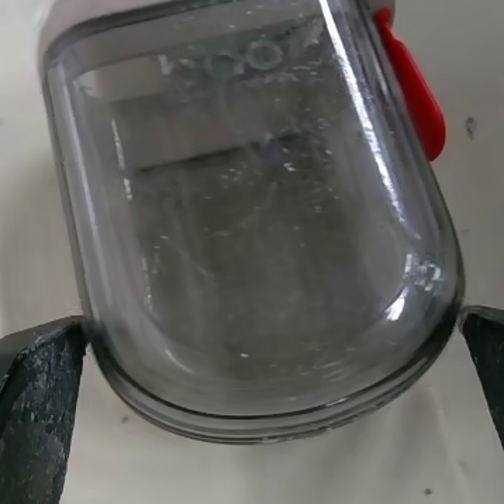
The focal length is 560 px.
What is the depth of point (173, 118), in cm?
9.7
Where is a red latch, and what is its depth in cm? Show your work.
Location: (424, 109)
Endpoints: (387, 11), (440, 151)
Span in pixels = √((440 - 387)² + (151 - 11)²) = 150 px
Real span ≈ 3.0 cm
Depth = focal length × real span / span in pixels = 560 × 3.0 / 150 = 11.2 cm
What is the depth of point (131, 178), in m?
0.095
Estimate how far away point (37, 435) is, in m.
0.079
